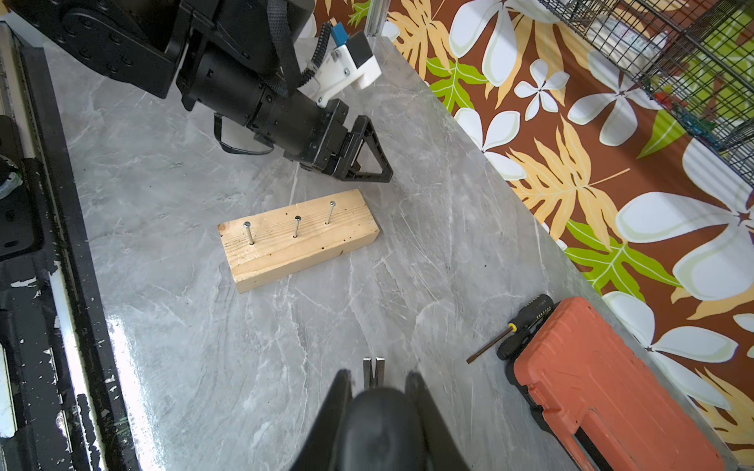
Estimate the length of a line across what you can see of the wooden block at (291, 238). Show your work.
True span ≈ 20.0 cm
Opposite edges: (227, 259), (371, 214)
Span in pixels = √((371 - 227)² + (259 - 214)²) = 151 px
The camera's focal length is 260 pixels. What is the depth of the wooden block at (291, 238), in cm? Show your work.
Distance = focal length × true span / span in pixels = 260 × 20.0 / 151 = 34.4 cm
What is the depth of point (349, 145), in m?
0.266
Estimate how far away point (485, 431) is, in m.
0.348
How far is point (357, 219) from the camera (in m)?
0.393
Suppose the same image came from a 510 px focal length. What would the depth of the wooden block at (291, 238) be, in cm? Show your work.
Distance = focal length × true span / span in pixels = 510 × 20.0 / 151 = 67.5 cm
